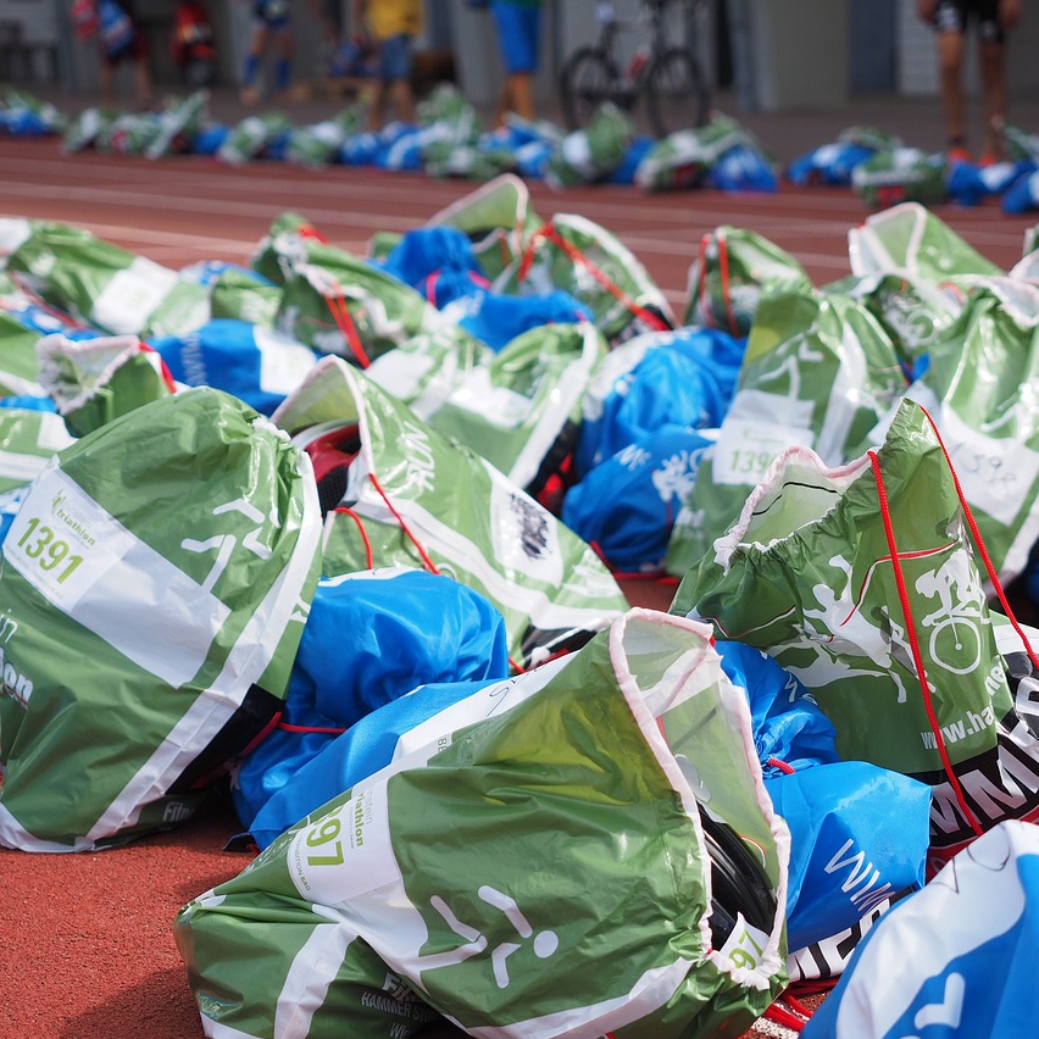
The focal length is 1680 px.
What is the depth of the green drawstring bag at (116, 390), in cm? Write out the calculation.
Endpoints: (47, 394), (148, 345)
Actual size ~ 29.8 cm
Size in the image = sqrt((148 - 47)**2 + (394 - 345)**2) = 112 px
Distance from the camera = focal length * actual size / size in the image = 1680 * 29.8 / 112 = 447.0 cm
